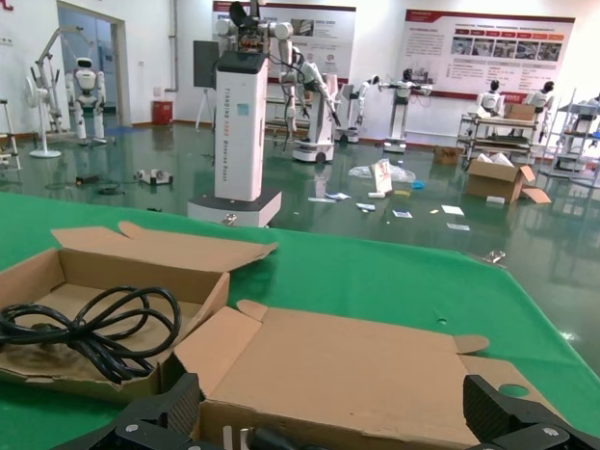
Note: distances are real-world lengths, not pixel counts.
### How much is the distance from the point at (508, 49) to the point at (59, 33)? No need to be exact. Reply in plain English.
Roughly 6.8 m in a straight line.

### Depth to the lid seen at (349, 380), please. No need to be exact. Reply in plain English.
Depth: 0.3 m.

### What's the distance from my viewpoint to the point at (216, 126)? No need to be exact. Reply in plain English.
Looks like 2.5 m.

